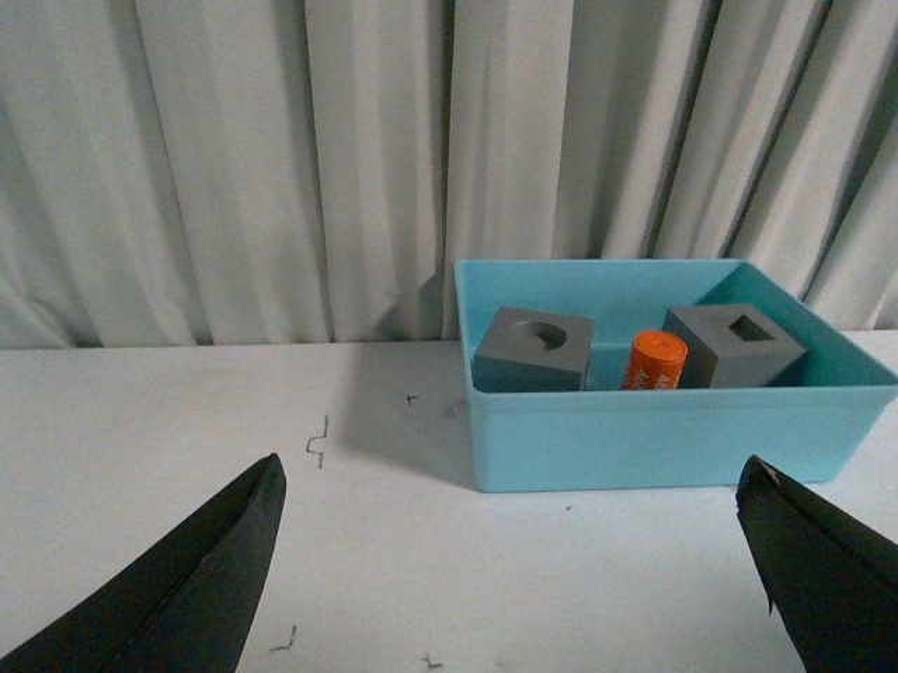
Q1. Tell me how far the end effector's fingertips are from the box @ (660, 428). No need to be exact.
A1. roughly 34 cm

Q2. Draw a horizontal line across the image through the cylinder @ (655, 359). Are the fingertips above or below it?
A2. The fingertips appear below the cylinder @ (655, 359) in the image.

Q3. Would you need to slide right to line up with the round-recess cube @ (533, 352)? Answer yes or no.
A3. yes

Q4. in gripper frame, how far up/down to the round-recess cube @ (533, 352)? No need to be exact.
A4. Move the gripper 17 cm down.

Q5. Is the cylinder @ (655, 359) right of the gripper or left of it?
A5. My answer: right.

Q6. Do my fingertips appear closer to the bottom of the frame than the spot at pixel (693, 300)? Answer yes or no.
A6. Yes.

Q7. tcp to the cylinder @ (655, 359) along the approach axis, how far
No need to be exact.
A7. Still 30 cm.

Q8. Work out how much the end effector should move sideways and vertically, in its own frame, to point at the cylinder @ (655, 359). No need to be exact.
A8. You'd move 16 cm right and 16 cm down.

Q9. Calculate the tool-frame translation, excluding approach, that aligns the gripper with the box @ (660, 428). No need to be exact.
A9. Move the gripper 14 cm right and 18 cm down.

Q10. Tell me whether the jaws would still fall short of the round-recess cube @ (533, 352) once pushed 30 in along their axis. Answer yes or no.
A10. no

